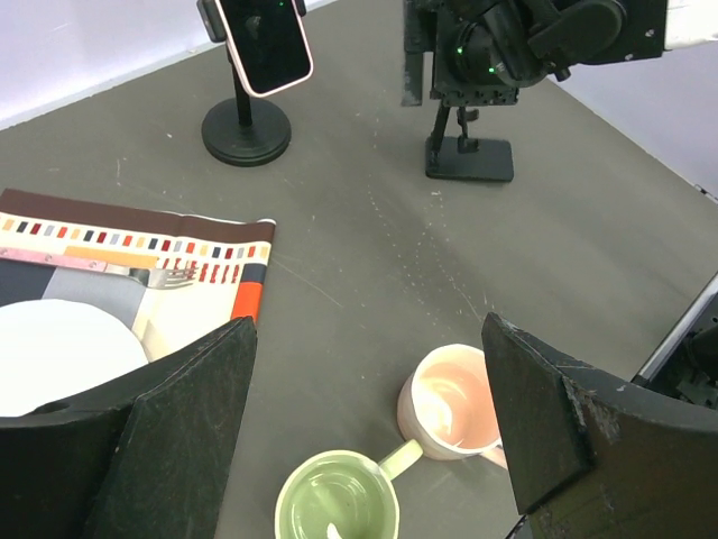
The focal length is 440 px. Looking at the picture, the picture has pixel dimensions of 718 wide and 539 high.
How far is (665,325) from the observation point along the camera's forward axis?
0.513 metres

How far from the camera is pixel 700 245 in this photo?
1.900 feet

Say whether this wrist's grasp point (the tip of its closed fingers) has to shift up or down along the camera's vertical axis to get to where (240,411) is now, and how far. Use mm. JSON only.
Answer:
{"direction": "down", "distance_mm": 24}

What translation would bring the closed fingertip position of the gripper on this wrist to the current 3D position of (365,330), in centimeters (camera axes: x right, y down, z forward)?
(-0.1, 4.5, 31.6)

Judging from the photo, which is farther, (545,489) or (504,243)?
(504,243)

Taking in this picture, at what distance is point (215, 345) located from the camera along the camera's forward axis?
4.46 inches

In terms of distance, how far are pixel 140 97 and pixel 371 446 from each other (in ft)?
1.739

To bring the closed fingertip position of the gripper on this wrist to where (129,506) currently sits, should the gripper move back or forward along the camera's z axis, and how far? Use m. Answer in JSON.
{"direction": "back", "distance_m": 0.076}

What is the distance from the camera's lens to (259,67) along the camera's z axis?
41.0cm

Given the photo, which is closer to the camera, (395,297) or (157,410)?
(157,410)

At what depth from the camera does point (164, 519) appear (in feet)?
0.279

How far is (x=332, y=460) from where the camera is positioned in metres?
0.328

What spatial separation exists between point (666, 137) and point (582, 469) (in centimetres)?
77.1

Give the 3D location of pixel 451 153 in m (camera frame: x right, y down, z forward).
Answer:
(0.116, -0.156, 0.584)

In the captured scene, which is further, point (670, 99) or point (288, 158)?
point (670, 99)

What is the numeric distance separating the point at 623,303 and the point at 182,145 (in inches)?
22.68

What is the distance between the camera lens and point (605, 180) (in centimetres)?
61.3

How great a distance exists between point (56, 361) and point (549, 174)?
0.615 m

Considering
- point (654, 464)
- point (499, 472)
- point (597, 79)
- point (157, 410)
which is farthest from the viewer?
point (597, 79)

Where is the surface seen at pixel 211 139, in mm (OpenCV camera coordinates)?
(-190, -162, 541)

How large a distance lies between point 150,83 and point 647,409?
0.684m

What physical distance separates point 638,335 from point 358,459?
37.5 centimetres

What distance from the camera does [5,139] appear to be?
524mm

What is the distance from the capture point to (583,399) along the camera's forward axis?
0.256 feet

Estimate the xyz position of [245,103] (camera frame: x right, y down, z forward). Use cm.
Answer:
(-14.3, -19.9, 52.2)

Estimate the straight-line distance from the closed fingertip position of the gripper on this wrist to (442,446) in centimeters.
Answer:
22.7

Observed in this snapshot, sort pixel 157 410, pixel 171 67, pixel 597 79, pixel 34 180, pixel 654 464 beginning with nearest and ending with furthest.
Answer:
pixel 654 464
pixel 157 410
pixel 34 180
pixel 171 67
pixel 597 79
